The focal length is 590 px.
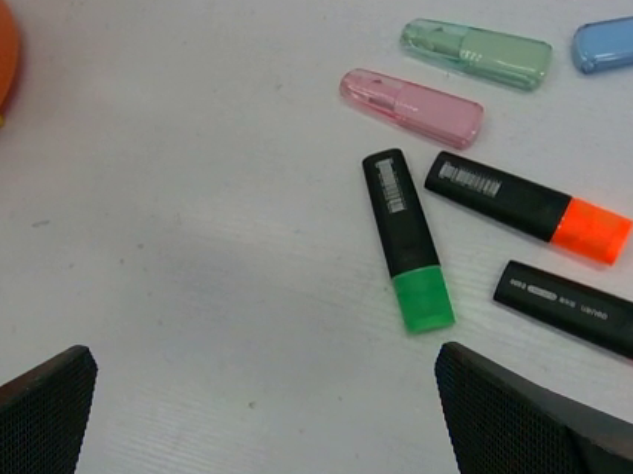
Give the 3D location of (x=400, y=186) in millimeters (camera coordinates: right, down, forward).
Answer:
(46, -28, 333)

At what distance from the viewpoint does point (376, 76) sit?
13.98 inches

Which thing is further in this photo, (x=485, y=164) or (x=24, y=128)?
(x=24, y=128)

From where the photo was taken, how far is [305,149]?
363 millimetres

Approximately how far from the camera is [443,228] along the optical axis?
0.34 meters

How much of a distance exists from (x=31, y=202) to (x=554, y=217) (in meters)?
0.33

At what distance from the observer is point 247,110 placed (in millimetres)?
377

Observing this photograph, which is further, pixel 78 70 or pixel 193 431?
pixel 78 70

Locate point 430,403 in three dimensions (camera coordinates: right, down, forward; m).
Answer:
(0.061, 0.089, 0.312)

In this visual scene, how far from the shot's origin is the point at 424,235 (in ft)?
1.06

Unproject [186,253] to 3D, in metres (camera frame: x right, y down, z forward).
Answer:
(-0.081, 0.010, 0.359)

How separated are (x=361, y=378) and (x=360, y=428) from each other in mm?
27

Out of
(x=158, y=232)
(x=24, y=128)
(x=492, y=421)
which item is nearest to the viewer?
(x=492, y=421)

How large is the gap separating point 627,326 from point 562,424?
0.751 ft

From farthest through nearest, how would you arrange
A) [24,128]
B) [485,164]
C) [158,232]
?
[24,128] → [158,232] → [485,164]

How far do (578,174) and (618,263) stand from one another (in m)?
0.05

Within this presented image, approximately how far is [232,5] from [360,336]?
0.777 feet

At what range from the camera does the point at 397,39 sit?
0.37 m

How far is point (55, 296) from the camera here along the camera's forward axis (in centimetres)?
36.7

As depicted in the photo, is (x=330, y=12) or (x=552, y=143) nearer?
(x=552, y=143)

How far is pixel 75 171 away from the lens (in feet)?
1.27

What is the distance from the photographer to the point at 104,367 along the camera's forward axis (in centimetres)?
34.8

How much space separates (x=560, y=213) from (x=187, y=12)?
27.2cm
